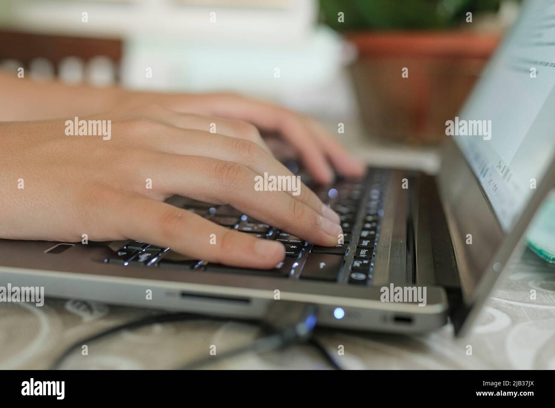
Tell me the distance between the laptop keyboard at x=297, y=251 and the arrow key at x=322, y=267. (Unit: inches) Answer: 1.0in
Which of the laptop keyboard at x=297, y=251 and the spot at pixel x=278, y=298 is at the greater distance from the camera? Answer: the laptop keyboard at x=297, y=251
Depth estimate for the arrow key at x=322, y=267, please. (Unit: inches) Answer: 11.3in
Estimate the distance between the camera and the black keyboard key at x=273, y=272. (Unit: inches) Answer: 11.0in
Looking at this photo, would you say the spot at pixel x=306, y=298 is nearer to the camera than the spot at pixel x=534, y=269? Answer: yes
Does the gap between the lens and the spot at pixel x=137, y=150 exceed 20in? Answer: no
